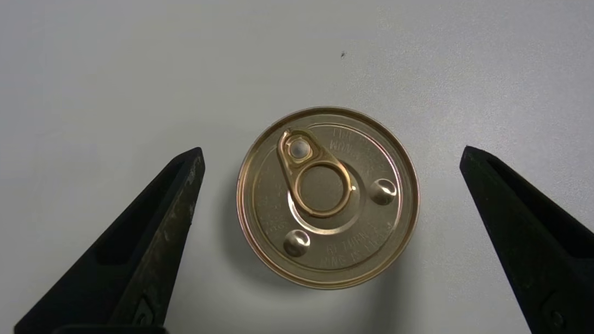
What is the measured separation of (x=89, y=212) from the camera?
17.0 centimetres

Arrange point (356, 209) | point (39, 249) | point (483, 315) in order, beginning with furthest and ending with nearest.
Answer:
point (39, 249) → point (483, 315) → point (356, 209)

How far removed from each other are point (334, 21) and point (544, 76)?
0.10m

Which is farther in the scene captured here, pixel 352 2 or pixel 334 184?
pixel 352 2

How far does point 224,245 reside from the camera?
0.16m

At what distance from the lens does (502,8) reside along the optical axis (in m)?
0.17

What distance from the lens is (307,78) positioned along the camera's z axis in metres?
0.17

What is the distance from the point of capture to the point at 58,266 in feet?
0.55

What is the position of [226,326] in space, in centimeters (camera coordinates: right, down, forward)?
(-3.2, 7.1, 15.7)

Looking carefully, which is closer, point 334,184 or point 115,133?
point 334,184

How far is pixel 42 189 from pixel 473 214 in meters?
0.21

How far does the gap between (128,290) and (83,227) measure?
0.12 m

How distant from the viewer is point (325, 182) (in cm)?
13.1

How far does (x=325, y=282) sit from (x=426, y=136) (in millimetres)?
85

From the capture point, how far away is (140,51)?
18.2cm

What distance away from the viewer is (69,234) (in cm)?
16.9

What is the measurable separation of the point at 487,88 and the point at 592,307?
123 mm

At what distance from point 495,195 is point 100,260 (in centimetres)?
10.4

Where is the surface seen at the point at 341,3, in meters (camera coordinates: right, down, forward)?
(0.023, -0.083, 0.178)

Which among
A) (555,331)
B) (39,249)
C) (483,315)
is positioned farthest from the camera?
(39,249)

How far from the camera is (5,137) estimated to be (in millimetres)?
180

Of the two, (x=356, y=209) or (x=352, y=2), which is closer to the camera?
(x=356, y=209)

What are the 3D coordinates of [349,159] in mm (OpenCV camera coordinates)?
(20, -3, 131)
